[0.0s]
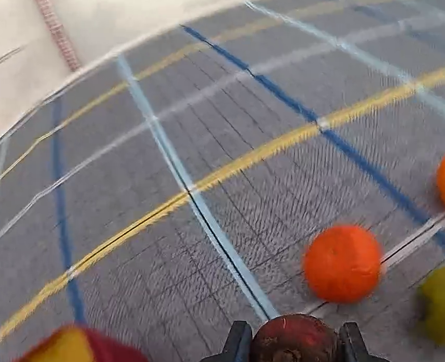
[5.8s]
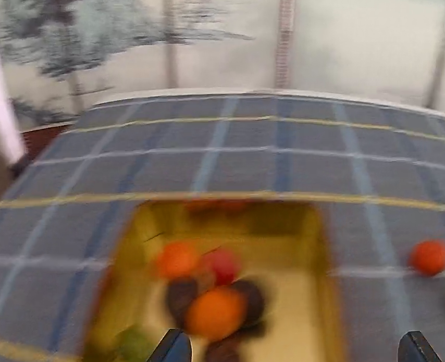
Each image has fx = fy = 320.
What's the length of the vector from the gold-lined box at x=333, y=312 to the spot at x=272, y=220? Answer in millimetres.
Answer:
113 mm
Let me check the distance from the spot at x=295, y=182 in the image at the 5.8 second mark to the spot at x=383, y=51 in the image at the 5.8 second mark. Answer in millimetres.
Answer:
I get 720 mm.
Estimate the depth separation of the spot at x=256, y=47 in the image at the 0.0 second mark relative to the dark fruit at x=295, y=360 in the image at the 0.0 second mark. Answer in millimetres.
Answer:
Just about 243 mm.
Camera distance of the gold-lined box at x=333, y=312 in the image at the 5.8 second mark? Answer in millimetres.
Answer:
It's 202 mm away.
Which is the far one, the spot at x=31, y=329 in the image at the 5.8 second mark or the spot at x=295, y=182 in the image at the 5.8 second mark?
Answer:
The spot at x=295, y=182 in the image at the 5.8 second mark is more distant.
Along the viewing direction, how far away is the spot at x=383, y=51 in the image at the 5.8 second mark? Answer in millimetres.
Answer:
The camera is 842 mm from the spot at x=383, y=51 in the image at the 5.8 second mark.
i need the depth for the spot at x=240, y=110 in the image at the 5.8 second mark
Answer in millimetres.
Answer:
Maybe 581 mm.
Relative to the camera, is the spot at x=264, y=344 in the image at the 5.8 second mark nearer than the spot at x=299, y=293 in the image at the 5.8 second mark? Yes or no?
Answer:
Yes
